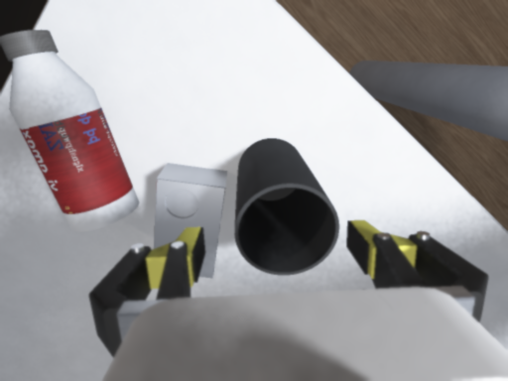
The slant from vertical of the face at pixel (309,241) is 0 degrees.
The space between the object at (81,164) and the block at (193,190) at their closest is 1.6cm.
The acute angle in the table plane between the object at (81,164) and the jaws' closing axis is 80 degrees.
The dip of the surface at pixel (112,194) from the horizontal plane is 50 degrees.
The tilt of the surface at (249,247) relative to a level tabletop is 90 degrees.
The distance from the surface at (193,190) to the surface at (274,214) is 6.8cm.
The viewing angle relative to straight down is 23 degrees.
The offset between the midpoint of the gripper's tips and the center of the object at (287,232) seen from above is 1.9cm.
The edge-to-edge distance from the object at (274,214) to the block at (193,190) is 0.9cm.
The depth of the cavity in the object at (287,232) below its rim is 10.1cm.
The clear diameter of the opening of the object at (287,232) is 5.6cm.
